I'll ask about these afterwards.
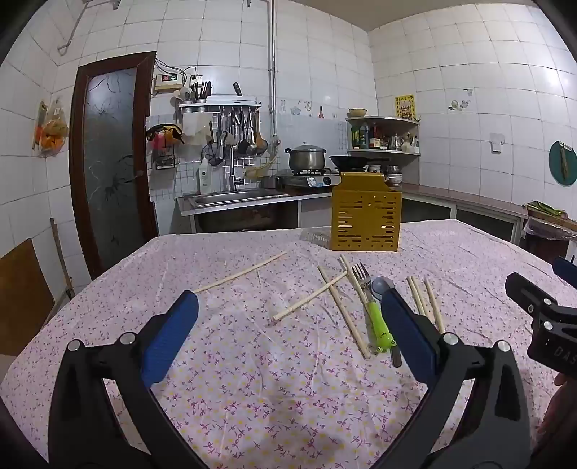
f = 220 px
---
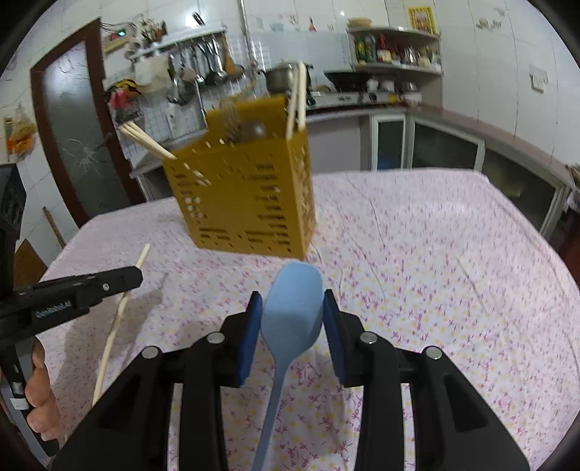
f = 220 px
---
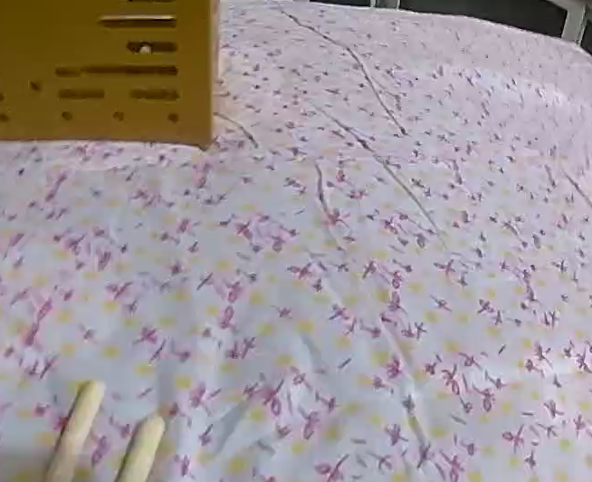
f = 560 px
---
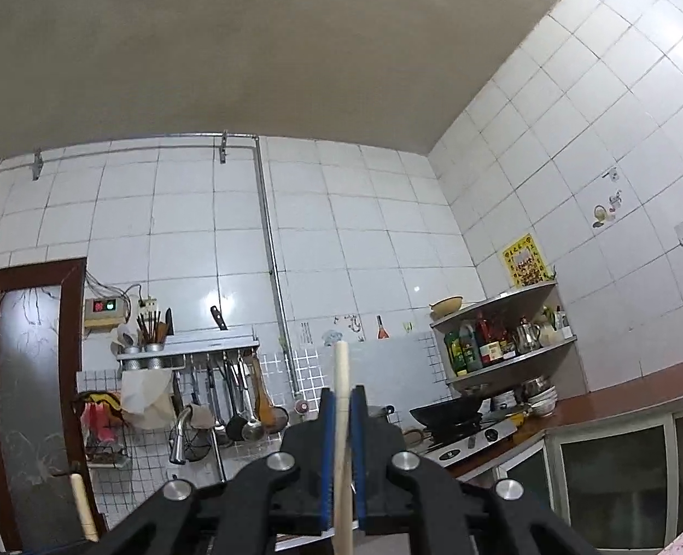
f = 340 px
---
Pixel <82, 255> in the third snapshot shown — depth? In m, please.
approx. 0.17m
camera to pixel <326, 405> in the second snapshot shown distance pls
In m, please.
approx. 0.12m
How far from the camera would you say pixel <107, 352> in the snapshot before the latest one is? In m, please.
approx. 0.14m
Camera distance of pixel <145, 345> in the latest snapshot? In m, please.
approx. 1.13m
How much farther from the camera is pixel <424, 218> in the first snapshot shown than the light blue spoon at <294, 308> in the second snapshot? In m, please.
1.34m
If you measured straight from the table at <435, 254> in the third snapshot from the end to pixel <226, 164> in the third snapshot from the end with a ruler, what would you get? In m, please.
approx. 0.24m
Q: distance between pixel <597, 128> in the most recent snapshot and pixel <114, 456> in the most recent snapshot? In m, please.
approx. 2.52m
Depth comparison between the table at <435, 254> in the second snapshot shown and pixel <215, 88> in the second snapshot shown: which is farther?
pixel <215, 88> in the second snapshot shown
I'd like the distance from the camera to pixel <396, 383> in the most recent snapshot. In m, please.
approx. 1.55m
